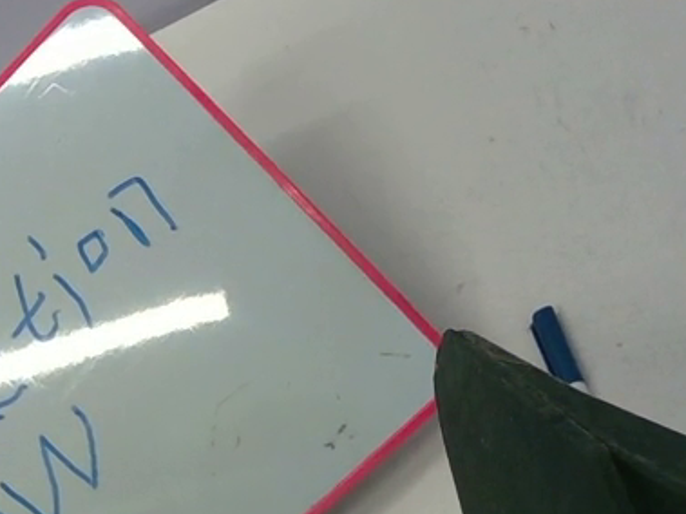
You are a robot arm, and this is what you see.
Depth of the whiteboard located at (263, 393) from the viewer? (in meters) Around 0.402 m.
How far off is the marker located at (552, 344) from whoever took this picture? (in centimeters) It's 40.5 cm away.
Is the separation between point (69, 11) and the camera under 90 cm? Yes
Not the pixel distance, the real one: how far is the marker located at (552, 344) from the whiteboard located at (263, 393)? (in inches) Around 5.7 in, point to point.
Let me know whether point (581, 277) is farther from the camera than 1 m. No
